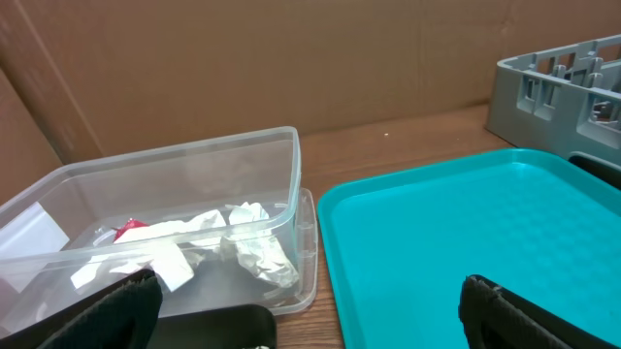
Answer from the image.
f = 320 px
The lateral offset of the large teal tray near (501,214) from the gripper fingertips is 203 mm right.
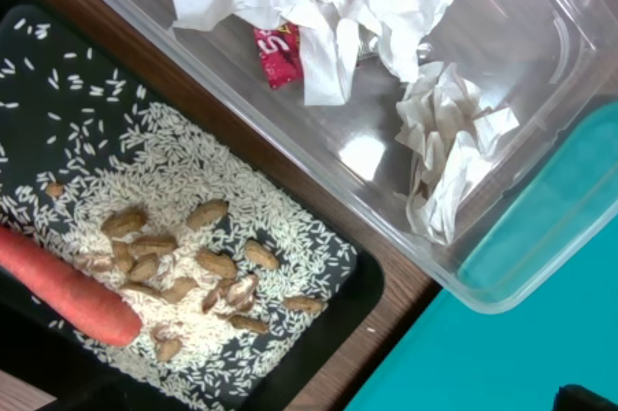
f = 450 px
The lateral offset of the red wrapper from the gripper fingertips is 32 mm left.
